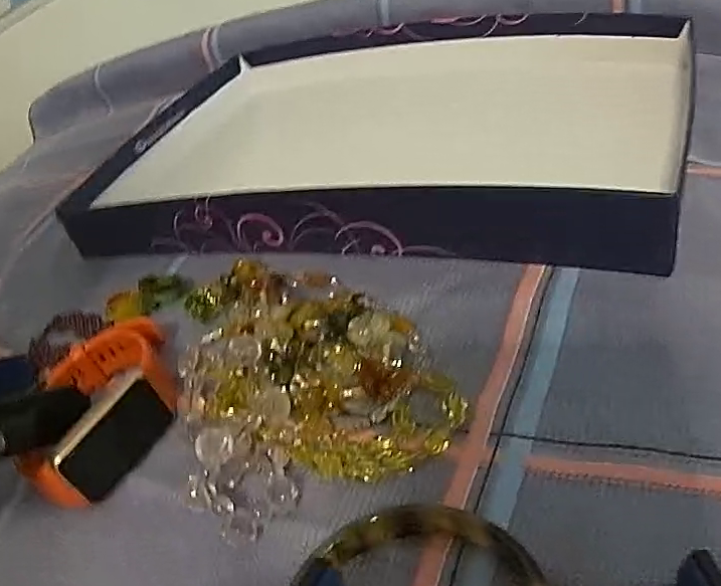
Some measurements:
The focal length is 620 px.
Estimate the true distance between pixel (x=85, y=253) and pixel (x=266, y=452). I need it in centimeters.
20.8 centimeters

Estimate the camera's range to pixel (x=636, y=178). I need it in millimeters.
222 millimeters

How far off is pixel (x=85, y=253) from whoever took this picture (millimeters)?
317 millimeters

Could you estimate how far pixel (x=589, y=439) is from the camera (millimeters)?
142 millimeters

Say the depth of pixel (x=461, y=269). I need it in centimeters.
20.8 centimeters

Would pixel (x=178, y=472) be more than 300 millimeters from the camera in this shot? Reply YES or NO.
NO

